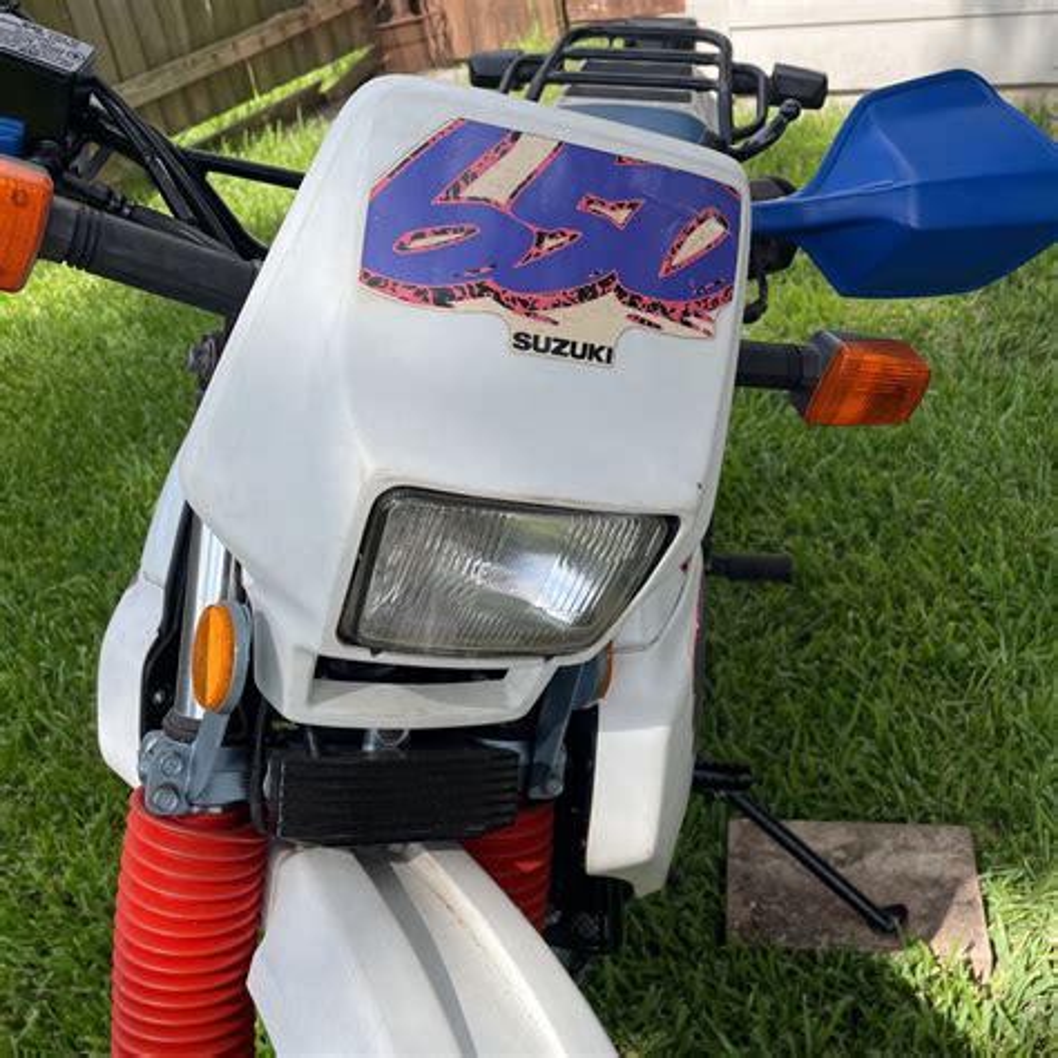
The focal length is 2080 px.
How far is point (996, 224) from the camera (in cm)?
118.7
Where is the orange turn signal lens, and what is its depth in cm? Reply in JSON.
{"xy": [869, 385], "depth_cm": 133.2}
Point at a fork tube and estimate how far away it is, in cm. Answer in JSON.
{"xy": [197, 599], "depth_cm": 132.3}
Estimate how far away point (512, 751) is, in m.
1.323
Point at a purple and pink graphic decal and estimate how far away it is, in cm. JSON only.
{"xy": [552, 237], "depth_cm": 111.5}
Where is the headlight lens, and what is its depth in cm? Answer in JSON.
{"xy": [494, 576], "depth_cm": 114.1}
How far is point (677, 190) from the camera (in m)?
1.159
